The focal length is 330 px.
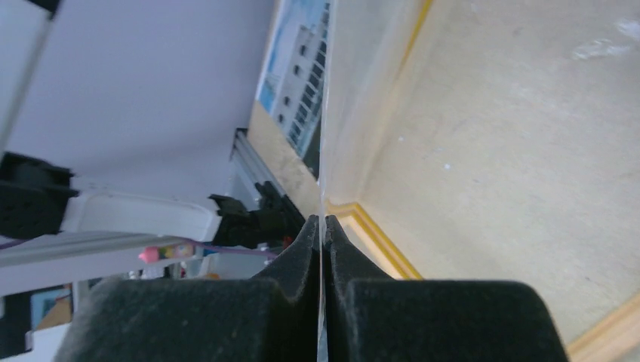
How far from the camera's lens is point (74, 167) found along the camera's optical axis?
0.654 meters

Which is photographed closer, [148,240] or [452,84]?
[452,84]

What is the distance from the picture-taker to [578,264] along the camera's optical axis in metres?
0.257

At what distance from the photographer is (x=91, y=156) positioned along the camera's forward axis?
65.9 centimetres

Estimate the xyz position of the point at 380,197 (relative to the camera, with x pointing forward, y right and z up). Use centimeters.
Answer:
(42.9, 7.0, -1.5)

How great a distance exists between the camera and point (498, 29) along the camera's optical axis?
29.3 cm

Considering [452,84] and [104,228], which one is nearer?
[452,84]

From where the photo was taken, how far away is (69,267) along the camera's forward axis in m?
0.766

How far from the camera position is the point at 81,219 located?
1.323 ft

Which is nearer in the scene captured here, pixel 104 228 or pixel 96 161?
pixel 104 228

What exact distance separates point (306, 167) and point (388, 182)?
183 millimetres

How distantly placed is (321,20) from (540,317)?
537 millimetres

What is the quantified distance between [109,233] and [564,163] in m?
0.881

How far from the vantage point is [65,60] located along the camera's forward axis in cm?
54.7

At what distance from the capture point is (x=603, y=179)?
0.791 ft

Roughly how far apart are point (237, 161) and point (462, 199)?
599mm

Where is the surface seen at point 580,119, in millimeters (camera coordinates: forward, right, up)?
(249, 196, 52)

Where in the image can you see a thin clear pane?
[343, 90]
